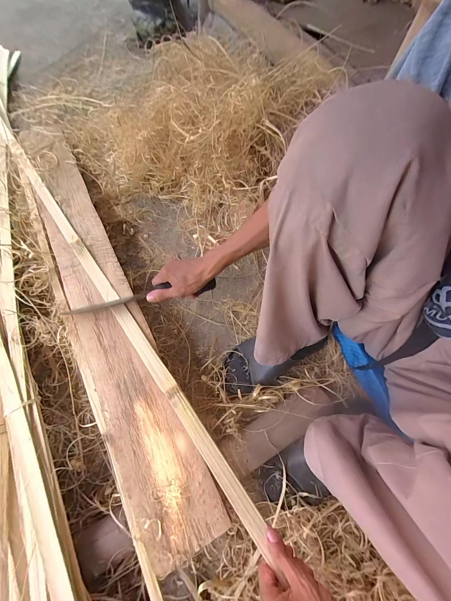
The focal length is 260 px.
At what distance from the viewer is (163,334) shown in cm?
59.4

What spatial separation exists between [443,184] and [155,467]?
46.8cm

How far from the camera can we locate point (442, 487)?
17.0 centimetres

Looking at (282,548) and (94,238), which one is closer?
(282,548)

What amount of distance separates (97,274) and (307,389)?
494mm

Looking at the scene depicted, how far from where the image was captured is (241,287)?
659 mm

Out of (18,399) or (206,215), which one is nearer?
(18,399)

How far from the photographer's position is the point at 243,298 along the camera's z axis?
25.62 inches

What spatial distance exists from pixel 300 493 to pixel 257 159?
2.525ft

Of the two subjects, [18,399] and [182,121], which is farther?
[182,121]

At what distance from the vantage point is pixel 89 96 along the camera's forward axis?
88.8 centimetres

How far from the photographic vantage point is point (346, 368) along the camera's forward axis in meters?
0.566

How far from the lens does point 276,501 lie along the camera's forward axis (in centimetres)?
44.7

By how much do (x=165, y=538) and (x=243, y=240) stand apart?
1.532ft

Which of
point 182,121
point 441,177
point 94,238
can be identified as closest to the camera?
point 441,177

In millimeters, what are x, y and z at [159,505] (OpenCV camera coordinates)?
(-99, 308, 368)

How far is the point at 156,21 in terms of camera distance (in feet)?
3.377

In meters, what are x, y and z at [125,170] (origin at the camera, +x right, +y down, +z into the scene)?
(-0.263, -0.336, 0.697)

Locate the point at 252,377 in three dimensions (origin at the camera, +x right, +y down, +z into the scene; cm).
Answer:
(5.6, 16.1, 52.9)

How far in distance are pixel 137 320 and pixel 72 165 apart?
0.480 metres

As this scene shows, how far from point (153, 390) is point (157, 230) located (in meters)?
0.447

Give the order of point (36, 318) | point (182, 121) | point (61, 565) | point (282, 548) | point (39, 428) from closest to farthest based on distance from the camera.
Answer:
point (282, 548)
point (61, 565)
point (39, 428)
point (36, 318)
point (182, 121)

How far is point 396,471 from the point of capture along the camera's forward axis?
234 millimetres
